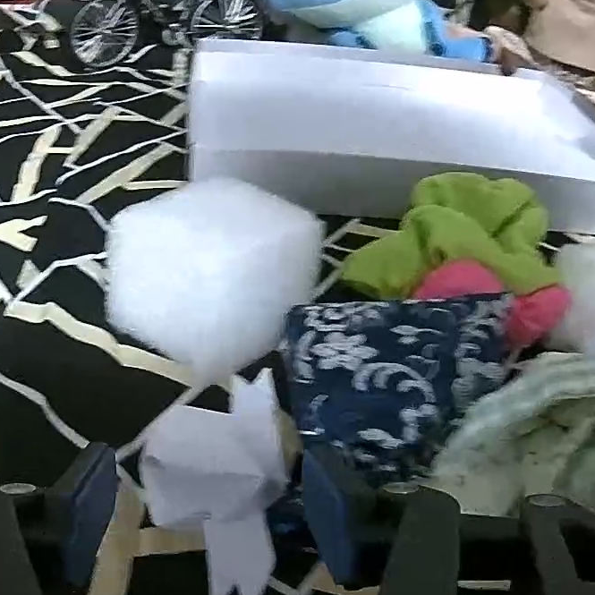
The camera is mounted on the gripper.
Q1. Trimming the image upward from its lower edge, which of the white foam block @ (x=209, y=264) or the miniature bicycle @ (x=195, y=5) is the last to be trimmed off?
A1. The miniature bicycle

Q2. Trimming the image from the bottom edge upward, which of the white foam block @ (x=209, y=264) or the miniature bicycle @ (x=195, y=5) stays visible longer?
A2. The miniature bicycle

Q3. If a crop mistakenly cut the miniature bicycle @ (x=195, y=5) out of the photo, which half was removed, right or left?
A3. Left

